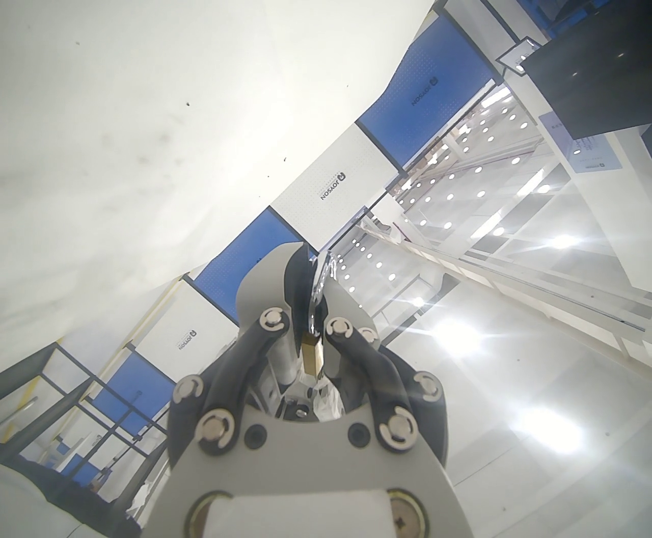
Distance of point (476, 229) from the lens? Use metres. Reply in plain English. Answer: The camera sees point (476, 229) at a depth of 5.89 m.
Which has the larger depth value, point (415, 77) or point (262, 166)? Reply in plain English. Answer: Ranking point (415, 77) and point (262, 166) by depth, the farther comes out as point (415, 77).
Which is closer: point (333, 241), point (447, 341)? Reply in plain English. Answer: Of point (333, 241) and point (447, 341), nearest the camera position is point (333, 241).
How far back is point (539, 364) relative to point (466, 60), as seen by the camera? Use metres. Reply in plain English. Answer: With point (466, 60) set to zero depth, point (539, 364) sits at 1.63 m.
How long would a straight line from point (447, 341) to point (476, 229) be? Use metres. Reply in plain English. Answer: The vector from point (447, 341) to point (476, 229) has a length of 2.87 m.
Can you estimate how far point (415, 77) is from point (539, 364)? Use metres. Reply in plain English. Answer: In the real scene, point (539, 364) and point (415, 77) are separated by 5.22 m, point to point.
